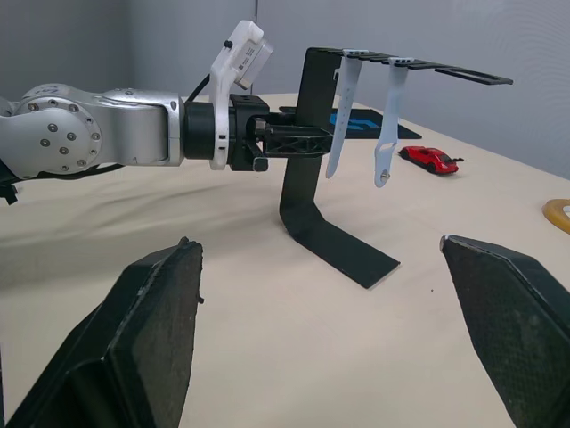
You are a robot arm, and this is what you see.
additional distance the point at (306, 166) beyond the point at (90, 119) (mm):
98
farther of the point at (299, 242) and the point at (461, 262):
point at (299, 242)
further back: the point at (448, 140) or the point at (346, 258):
point at (448, 140)
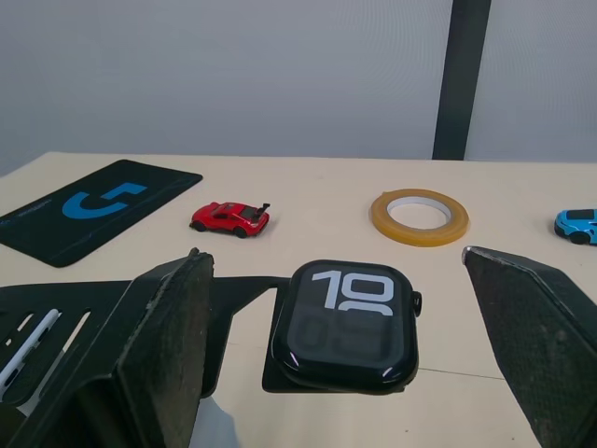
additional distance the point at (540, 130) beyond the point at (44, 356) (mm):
570
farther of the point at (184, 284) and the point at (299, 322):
point at (299, 322)
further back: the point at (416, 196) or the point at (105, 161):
point at (105, 161)
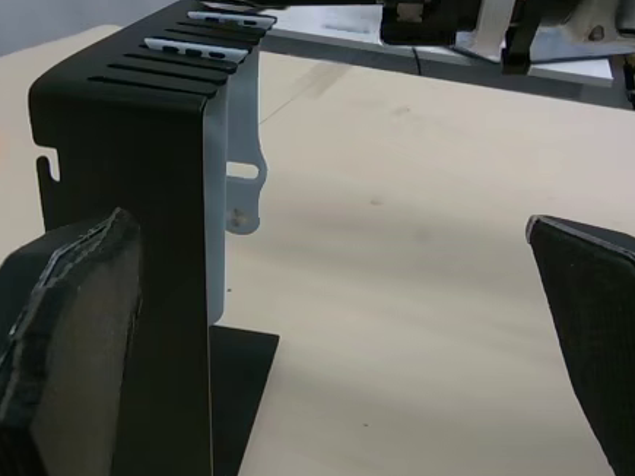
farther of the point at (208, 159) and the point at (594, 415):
point at (208, 159)
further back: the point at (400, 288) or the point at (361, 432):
point at (400, 288)
